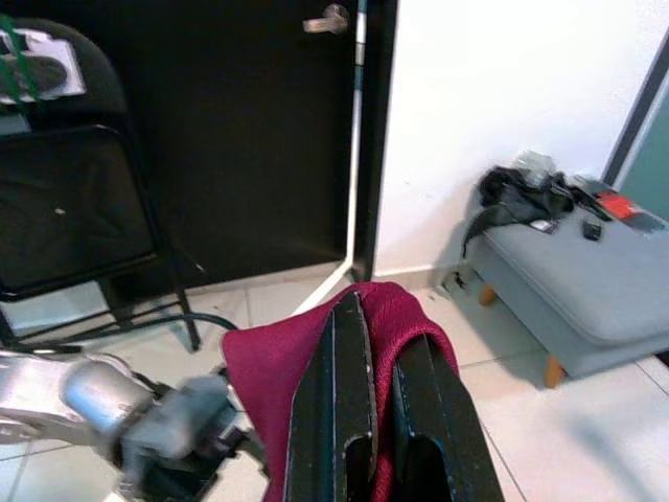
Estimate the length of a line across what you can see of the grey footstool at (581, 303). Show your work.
True size ≈ 39.2 cm
Endpoints: (563, 220), (596, 370)
Size in the image = √((596 − 563)² + (370 − 220)²) = 154 px
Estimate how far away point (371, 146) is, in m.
1.14
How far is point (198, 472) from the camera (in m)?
0.32
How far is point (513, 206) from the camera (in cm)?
113.5
